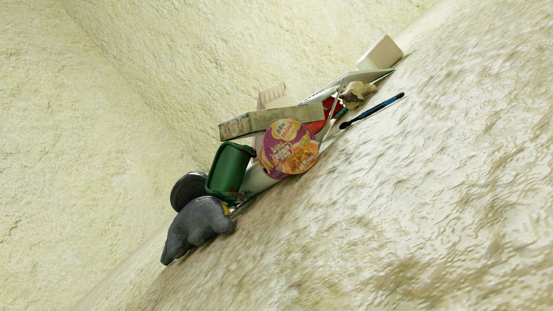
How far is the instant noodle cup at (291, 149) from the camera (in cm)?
79.5
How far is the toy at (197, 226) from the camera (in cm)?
88.8
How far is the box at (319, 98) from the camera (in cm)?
107.4
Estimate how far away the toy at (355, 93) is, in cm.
103.5
